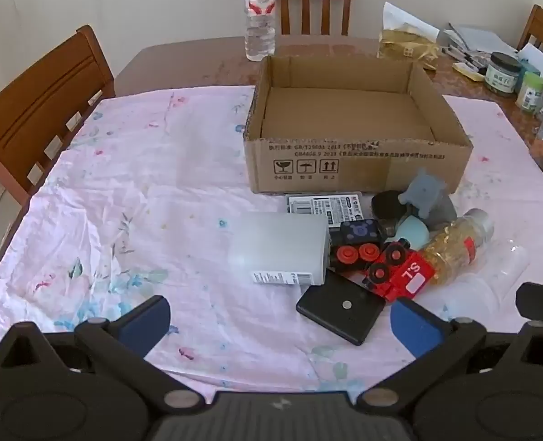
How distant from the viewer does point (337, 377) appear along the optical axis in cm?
25.1

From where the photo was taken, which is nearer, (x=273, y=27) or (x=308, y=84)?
(x=308, y=84)

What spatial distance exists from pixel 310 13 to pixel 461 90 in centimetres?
90.3

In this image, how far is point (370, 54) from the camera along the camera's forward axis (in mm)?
661

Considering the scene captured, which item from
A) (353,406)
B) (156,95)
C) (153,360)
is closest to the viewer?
(353,406)

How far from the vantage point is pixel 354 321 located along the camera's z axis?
0.904ft

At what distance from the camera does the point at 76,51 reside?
57.0cm

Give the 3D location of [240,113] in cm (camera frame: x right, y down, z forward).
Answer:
(-4.8, -16.6, 50.3)

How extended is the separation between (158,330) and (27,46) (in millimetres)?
1946

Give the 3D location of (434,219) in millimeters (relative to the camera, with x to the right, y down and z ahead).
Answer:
(169, -1, 324)

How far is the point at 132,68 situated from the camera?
2.225ft

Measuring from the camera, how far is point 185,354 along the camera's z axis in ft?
0.885

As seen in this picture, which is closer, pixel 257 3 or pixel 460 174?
pixel 460 174

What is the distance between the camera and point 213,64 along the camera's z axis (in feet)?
2.116

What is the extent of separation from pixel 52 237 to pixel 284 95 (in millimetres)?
398

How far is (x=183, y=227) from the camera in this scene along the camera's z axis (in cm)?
36.0

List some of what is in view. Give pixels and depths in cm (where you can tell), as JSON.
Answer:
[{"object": "black flat case", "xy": [340, 311], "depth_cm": 28.2}, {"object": "silver cap", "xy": [481, 220], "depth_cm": 29.7}, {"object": "water bottle", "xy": [259, 8]}, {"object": "red toy train", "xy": [398, 270], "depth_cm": 27.4}, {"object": "grey toy animal", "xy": [428, 198], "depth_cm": 30.2}, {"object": "frosted white container", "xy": [281, 249], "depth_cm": 28.4}]

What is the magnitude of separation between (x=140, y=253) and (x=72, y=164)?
0.231 meters
